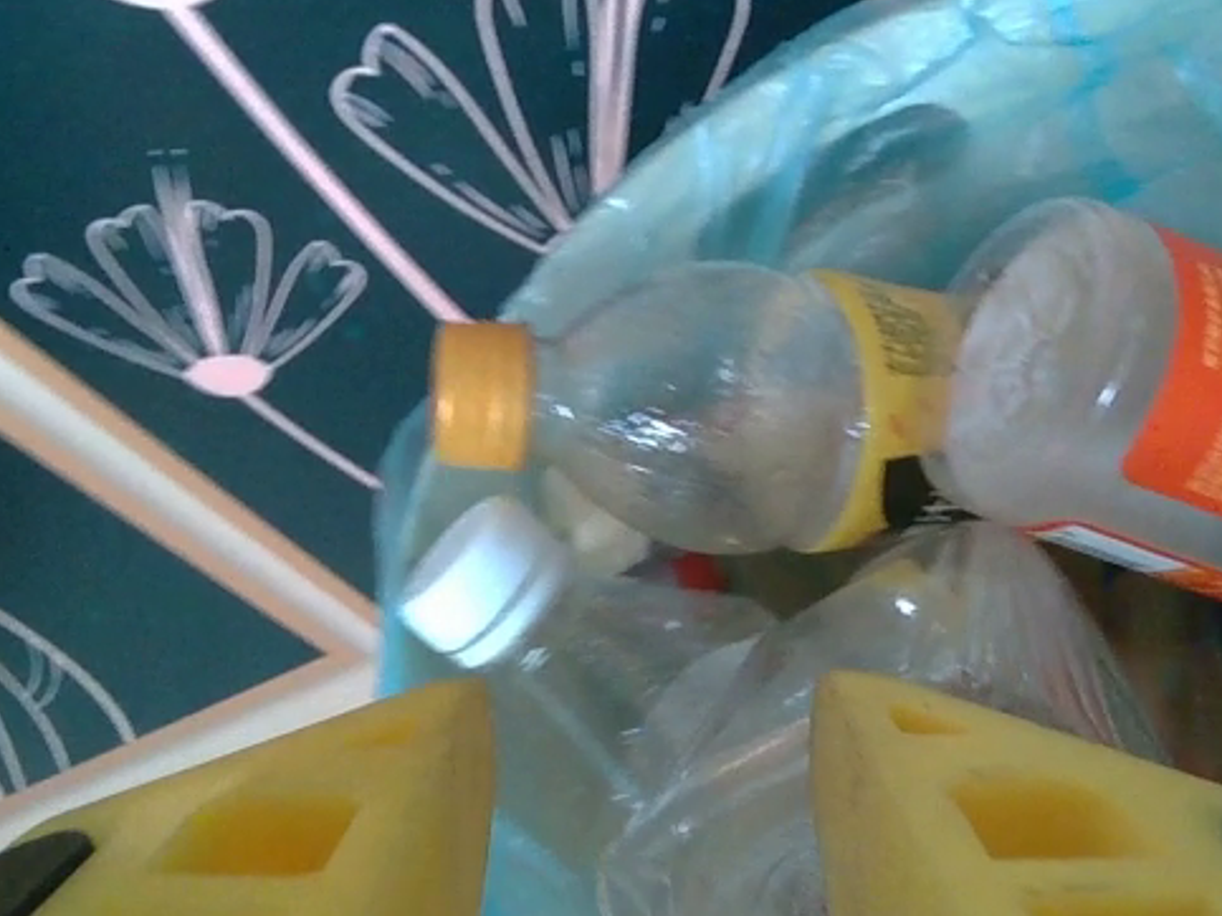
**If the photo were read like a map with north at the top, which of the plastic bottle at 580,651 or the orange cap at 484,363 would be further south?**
the plastic bottle

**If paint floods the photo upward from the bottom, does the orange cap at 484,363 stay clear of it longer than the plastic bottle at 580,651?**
yes

